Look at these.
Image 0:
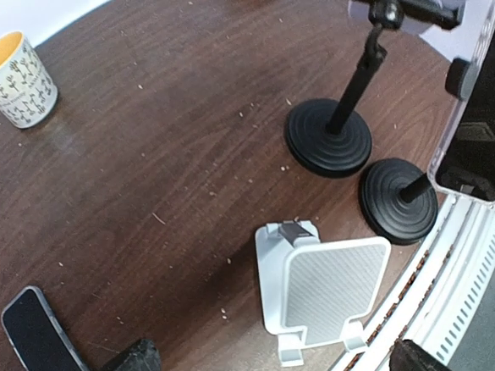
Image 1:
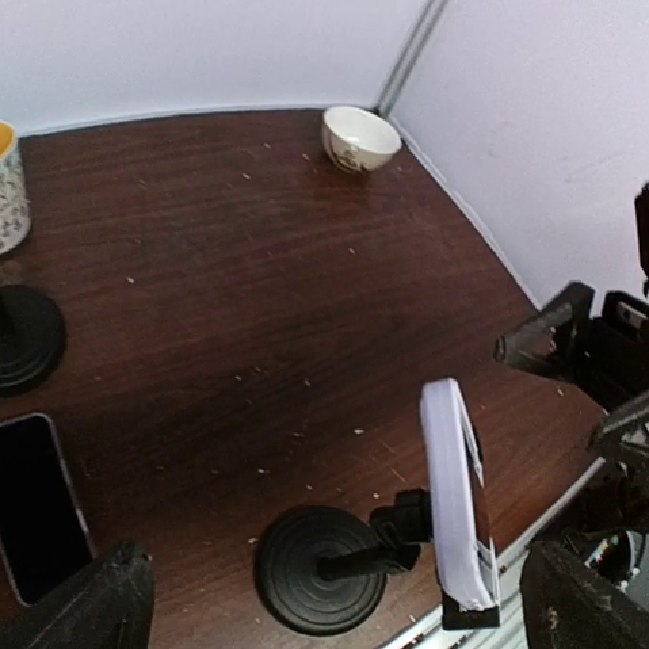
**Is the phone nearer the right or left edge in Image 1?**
left

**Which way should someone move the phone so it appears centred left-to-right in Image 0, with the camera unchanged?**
right

